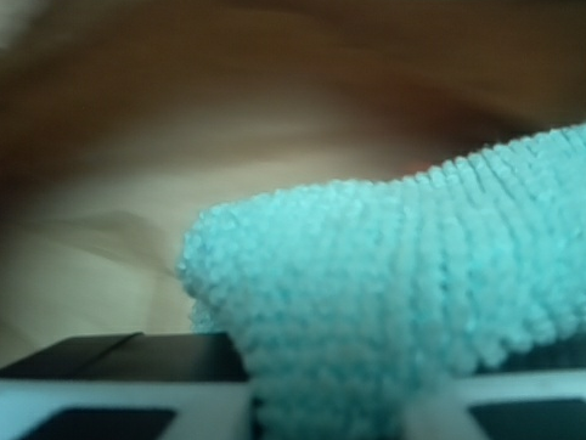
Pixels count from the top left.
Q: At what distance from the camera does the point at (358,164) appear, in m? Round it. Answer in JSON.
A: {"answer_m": 0.17}
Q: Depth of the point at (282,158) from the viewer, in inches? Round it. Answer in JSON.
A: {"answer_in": 6}
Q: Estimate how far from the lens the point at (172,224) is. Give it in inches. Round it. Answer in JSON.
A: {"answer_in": 6}
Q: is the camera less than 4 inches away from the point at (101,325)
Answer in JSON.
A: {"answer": false}
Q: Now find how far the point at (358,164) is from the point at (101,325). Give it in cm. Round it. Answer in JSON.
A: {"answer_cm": 12}
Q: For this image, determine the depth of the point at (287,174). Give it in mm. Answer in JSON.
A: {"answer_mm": 165}
